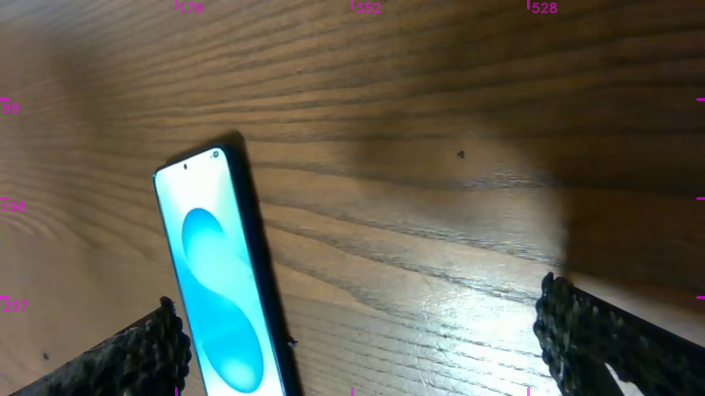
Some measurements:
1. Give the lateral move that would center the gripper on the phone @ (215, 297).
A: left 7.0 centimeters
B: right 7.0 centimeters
A
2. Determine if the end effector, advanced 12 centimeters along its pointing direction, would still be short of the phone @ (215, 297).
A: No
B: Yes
A
